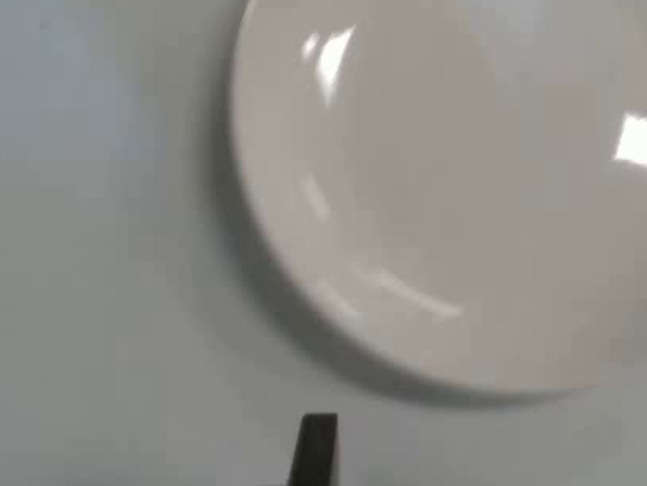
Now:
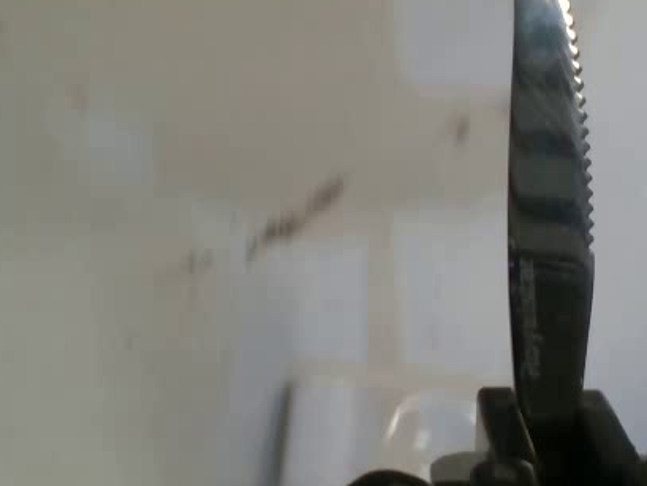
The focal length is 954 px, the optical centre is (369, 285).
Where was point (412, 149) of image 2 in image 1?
out of view
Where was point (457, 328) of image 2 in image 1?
out of view
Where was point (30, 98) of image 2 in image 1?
out of view
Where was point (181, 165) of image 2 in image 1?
out of view
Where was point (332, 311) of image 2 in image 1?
out of view
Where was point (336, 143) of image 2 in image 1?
out of view
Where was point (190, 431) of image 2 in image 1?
out of view
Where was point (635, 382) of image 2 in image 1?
out of view
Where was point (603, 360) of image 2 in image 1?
out of view
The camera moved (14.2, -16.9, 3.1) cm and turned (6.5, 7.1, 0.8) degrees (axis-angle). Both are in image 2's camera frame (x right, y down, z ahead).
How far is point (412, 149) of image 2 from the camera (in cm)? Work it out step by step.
Match in image 1: out of view, so can't triangulate
Depth ≈ 36.3 cm
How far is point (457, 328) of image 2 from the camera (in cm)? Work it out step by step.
Match in image 1: out of view, so can't triangulate
Depth ≈ 35.1 cm
